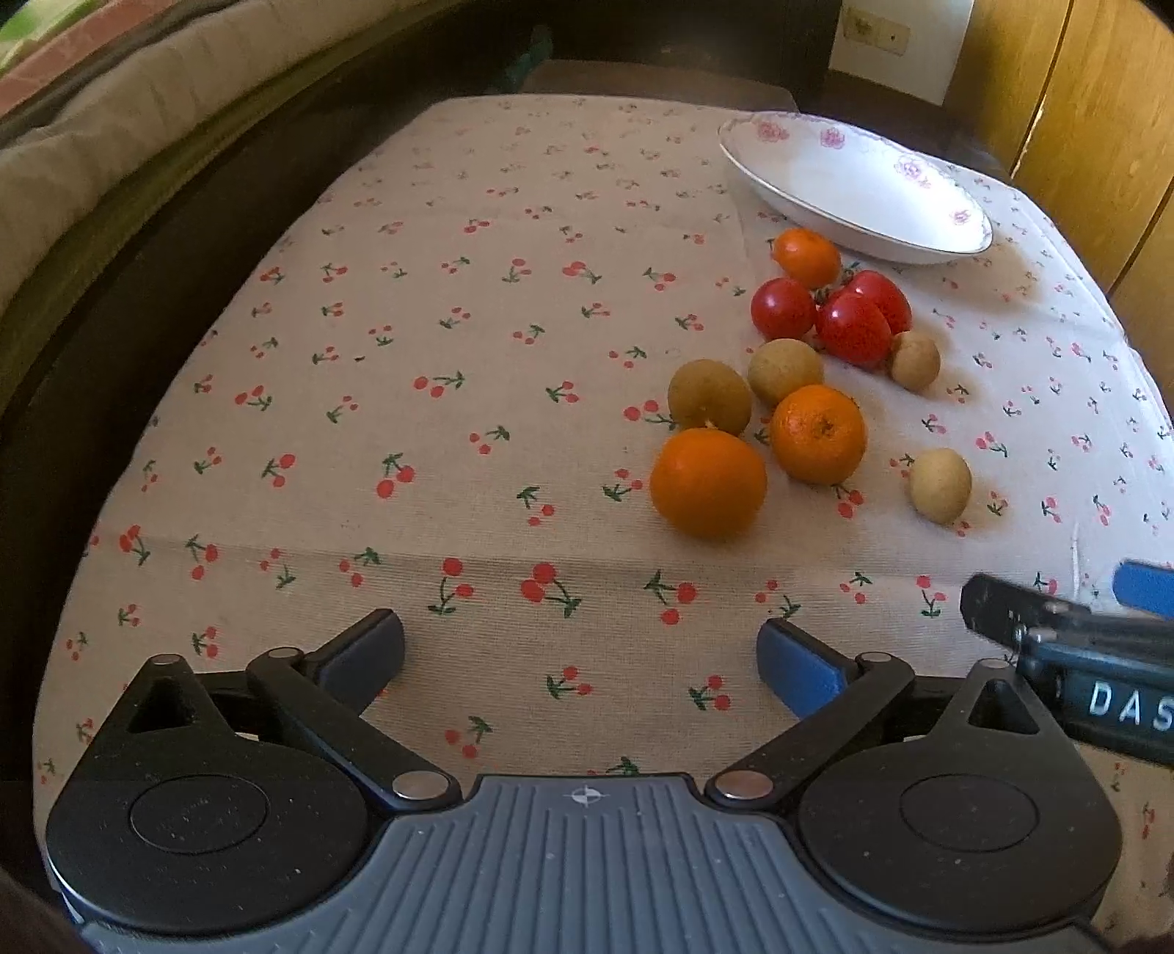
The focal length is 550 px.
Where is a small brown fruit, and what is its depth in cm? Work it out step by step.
Location: (706, 392)
Edges: (668, 389), (751, 401)
Span in pixels = sqrt((751 - 668)^2 + (401 - 389)^2) = 84 px
Real span: about 2.9 cm
Depth = focal length * real span / span in pixels = 550 * 2.9 / 84 = 19.0 cm
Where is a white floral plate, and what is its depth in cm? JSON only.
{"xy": [853, 187], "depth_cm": 31.5}
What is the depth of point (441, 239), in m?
0.26
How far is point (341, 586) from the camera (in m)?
0.15
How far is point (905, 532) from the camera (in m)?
0.17
